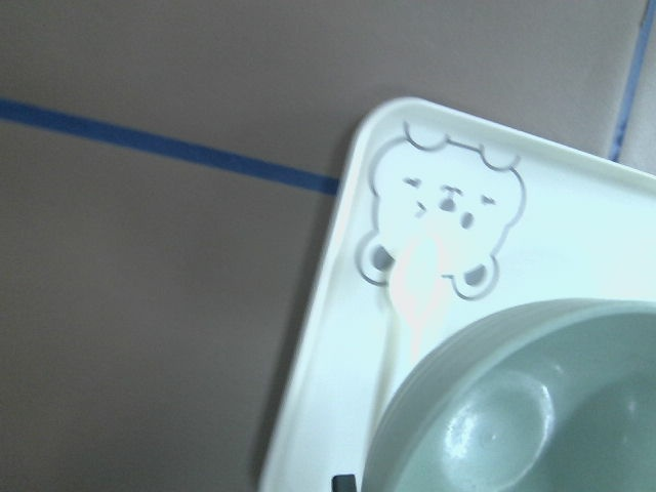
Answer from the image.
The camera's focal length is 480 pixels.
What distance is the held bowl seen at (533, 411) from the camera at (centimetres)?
18.5 centimetres

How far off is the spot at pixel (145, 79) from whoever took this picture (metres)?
0.233 metres

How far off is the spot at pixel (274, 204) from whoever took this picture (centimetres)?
25.8 centimetres

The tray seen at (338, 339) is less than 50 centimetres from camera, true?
Yes

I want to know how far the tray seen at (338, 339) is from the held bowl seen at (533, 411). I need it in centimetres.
12.1 centimetres

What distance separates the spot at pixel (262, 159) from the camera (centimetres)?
25.3 centimetres

